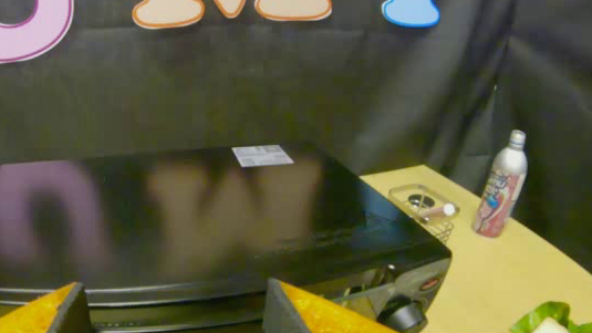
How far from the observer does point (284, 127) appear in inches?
27.35

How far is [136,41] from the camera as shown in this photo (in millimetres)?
511

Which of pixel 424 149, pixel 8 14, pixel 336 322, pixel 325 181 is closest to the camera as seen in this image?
pixel 336 322

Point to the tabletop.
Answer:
(484, 293)

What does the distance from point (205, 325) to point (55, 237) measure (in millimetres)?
104

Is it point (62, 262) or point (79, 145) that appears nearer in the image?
point (62, 262)

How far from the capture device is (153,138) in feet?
1.96

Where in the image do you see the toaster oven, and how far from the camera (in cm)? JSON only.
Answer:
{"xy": [175, 227], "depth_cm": 19.8}

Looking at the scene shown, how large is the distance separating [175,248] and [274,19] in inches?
21.16

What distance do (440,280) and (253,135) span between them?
519 mm

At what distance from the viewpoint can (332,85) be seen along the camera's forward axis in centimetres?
69.8

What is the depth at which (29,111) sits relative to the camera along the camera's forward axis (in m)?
0.48

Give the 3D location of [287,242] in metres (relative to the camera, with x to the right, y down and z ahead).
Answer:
(-0.003, 0.047, 0.195)

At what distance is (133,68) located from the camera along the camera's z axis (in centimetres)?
52.8

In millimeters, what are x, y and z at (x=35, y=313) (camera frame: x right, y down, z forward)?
(-85, 62, 93)

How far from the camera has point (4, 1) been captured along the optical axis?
0.38m

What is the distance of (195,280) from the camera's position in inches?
6.22

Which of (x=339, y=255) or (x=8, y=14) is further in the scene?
(x=8, y=14)

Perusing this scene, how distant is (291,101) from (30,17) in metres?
0.50
